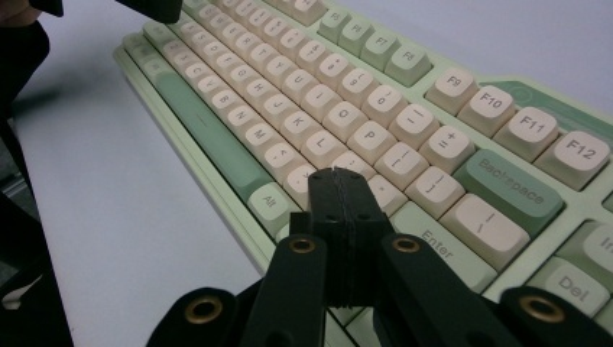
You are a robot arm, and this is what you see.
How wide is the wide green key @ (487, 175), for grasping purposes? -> 18 mm
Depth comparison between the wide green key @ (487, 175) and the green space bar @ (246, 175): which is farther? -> the green space bar
